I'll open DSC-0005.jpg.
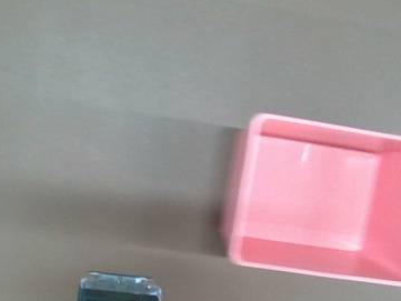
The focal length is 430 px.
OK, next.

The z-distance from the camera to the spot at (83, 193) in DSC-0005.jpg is 354mm.
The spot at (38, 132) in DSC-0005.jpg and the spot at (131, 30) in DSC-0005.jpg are 114mm apart.
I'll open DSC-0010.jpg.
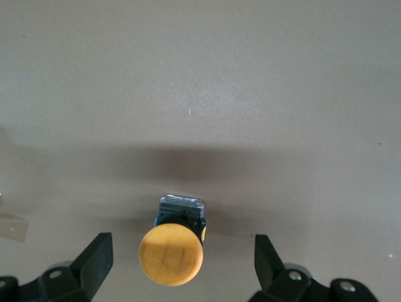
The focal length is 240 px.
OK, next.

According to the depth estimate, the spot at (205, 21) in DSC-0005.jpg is 369mm from the camera.
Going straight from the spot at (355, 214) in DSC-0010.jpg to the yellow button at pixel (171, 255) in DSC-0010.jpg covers 179mm.
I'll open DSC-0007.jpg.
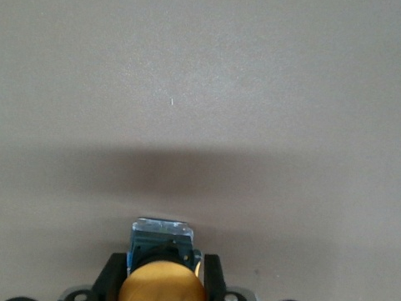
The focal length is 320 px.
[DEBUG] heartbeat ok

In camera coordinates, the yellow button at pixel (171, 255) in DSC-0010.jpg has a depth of 143mm.
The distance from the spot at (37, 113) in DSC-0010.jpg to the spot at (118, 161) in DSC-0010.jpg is 82mm.
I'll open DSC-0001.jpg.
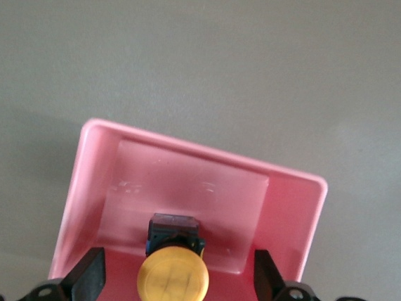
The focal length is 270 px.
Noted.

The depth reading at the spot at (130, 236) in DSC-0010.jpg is 223mm.
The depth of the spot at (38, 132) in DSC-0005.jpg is 347mm.
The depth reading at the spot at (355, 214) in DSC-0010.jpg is 222mm.
